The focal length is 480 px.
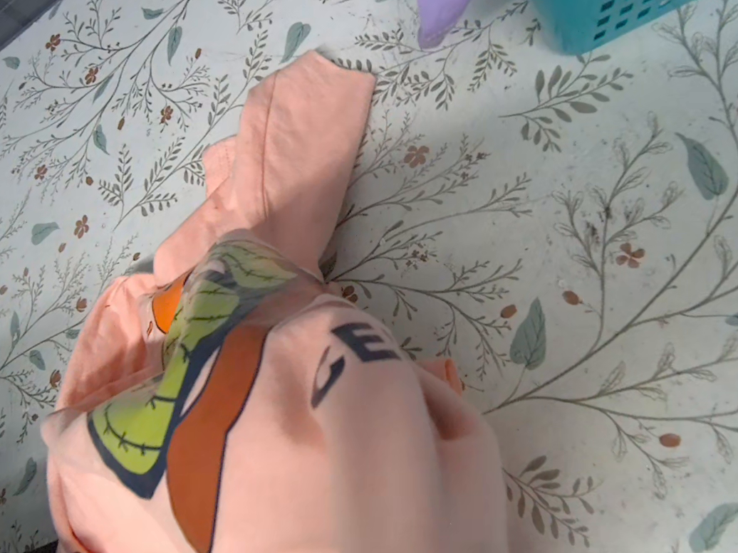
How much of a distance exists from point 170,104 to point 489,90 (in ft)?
0.813

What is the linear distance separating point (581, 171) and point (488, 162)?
49 mm

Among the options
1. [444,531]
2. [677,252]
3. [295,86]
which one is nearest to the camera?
[444,531]

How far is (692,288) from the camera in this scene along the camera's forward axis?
21.2cm

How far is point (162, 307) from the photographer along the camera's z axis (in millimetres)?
308

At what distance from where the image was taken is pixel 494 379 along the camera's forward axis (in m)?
0.240

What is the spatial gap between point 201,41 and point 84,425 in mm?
283

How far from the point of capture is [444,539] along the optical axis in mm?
78

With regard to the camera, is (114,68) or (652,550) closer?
(652,550)

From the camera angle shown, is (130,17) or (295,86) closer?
(295,86)

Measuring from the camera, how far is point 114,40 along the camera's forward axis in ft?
1.400

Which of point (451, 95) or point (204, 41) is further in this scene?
point (204, 41)

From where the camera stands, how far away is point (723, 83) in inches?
8.83

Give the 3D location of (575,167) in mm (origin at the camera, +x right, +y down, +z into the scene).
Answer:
(108, -53, 245)

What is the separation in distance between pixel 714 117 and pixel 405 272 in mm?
169

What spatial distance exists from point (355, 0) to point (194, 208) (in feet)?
0.575

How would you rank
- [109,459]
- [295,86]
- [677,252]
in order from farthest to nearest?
[295,86]
[677,252]
[109,459]

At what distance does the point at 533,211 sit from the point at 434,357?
89 mm

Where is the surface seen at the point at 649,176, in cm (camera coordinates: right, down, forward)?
(13.8, -4.6, 22.9)

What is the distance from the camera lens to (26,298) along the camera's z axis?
1.313ft

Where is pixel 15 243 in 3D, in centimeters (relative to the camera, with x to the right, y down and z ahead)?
(-29.7, -2.6, 42.1)

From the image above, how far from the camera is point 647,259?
0.730 ft

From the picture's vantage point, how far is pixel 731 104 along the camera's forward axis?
0.221 m
